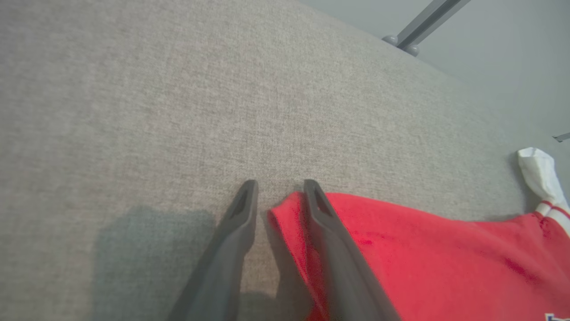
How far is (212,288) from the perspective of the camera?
6.2 cm

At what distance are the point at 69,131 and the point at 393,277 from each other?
0.511 ft

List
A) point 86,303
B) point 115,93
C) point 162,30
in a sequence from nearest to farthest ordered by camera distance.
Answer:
point 86,303 < point 115,93 < point 162,30

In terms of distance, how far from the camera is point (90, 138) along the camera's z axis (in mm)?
79

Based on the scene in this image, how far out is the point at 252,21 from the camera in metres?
0.139

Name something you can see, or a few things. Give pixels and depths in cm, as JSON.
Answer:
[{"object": "garment", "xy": [423, 236], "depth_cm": 12.5}]

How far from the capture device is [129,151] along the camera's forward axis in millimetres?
82

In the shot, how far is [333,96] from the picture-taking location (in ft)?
0.463

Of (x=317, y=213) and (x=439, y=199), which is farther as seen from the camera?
(x=439, y=199)

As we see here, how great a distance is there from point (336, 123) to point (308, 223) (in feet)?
0.218

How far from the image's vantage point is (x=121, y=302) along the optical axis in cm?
6.7

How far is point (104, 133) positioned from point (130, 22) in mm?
63

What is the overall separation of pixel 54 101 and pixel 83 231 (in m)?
0.052

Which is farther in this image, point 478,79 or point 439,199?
point 478,79

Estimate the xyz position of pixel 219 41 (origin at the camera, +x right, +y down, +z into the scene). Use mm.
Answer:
(-37, -72, 120)

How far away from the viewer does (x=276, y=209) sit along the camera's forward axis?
9.5 cm

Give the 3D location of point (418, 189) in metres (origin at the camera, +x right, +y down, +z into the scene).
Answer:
(0.087, 0.012, 0.141)

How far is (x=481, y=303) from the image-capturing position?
12.4cm
